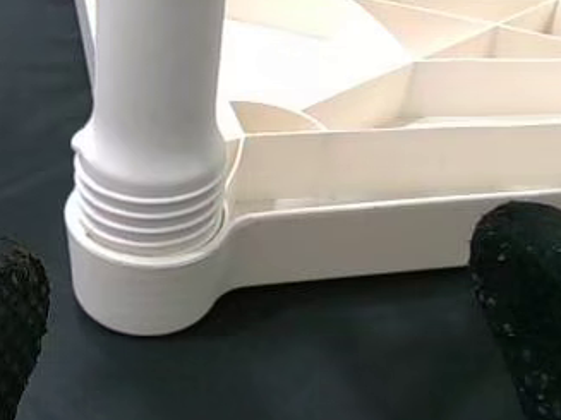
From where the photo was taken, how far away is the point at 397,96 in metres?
0.350

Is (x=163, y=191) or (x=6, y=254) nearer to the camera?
(x=6, y=254)

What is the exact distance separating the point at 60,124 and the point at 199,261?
0.145 m

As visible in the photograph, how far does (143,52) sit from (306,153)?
4.02 inches

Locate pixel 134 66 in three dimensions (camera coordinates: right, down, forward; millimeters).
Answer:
(-39, -39, 185)

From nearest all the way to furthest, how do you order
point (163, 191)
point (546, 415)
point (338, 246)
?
point (546, 415) < point (163, 191) < point (338, 246)

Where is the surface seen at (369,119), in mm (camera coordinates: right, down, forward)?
(42, -44, 338)

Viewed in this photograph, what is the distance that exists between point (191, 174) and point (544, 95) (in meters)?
0.250

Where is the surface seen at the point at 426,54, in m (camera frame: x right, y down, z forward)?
(0.084, -0.091, 0.411)

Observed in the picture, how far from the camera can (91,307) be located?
8.84 inches

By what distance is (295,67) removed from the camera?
39.3 cm

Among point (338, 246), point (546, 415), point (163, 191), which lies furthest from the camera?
point (338, 246)

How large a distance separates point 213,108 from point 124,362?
0.084 m

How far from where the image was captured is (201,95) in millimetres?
194

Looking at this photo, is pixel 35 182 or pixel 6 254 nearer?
pixel 6 254

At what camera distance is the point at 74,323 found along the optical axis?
0.226 metres

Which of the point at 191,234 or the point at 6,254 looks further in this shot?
the point at 191,234

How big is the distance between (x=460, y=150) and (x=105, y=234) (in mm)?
151

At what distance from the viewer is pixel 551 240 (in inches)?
3.43

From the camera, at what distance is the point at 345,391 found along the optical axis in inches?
8.77

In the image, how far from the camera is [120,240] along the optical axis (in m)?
0.206

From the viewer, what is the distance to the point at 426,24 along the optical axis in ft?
1.356
